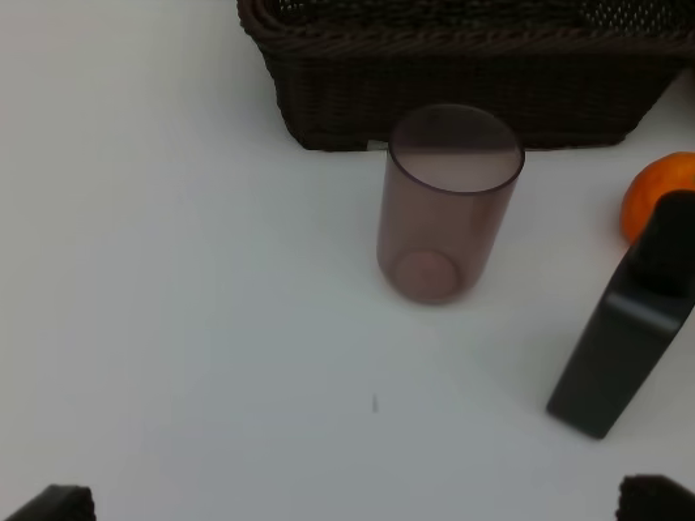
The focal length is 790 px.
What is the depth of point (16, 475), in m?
0.381
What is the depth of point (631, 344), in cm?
34.8
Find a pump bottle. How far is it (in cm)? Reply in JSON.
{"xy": [640, 328], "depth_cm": 33.9}
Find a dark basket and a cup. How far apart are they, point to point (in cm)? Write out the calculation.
Dark basket: pixel (484, 62), depth ≈ 45.4 cm
Cup: pixel (447, 205), depth ≈ 38.6 cm
Difference in the image plane ≈ 9.6 cm
Depth difference = 45.4 - 38.6 = 6.8 cm
Distance = sqrt(difference in the image plane^2 + depth difference^2) = sqrt(9.6^2 + 6.8^2) = 11.8 cm
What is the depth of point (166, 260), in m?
0.468
